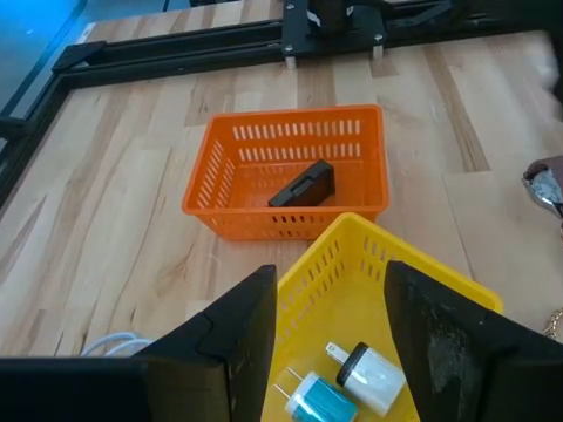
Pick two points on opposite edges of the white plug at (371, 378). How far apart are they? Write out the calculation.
Real size ≈ 5.2 cm
Edges: (326, 348), (396, 396)
Size in the image = √((396 − 326)² + (396 − 348)²) = 85 px
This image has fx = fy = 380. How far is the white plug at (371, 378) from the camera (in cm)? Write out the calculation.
Distance = focal length × real size / size in the image = 380 × 5.2 / 85 = 23.2 cm
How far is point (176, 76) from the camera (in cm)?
50.3
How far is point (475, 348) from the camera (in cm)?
6.2
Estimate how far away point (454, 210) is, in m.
0.319
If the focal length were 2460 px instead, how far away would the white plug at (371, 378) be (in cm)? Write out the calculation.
Distance = focal length × real size / size in the image = 2460 × 5.2 / 85 = 150.5 cm
